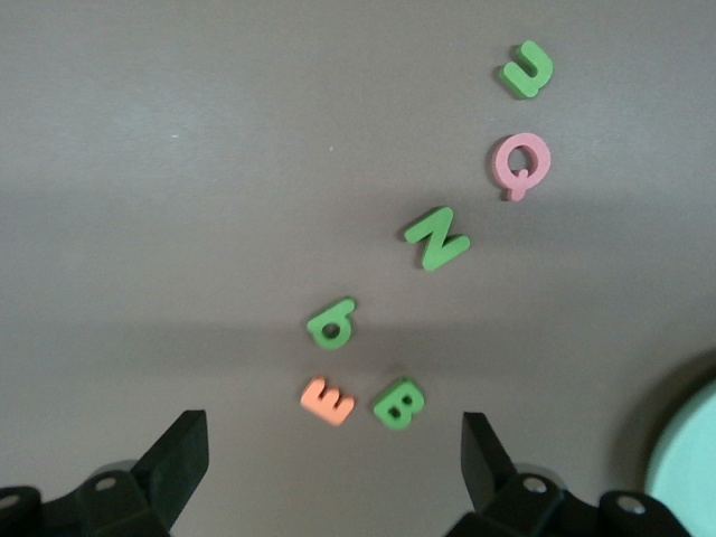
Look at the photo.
Comparing how far pixel (x=46, y=271) and pixel (x=491, y=451) are from the camera, the nearer is pixel (x=491, y=451).
Pixel (x=199, y=165) lies at roughly 251 mm from the camera.
distance from pixel (x=199, y=165) to pixel (x=418, y=92) is roughly 134 mm
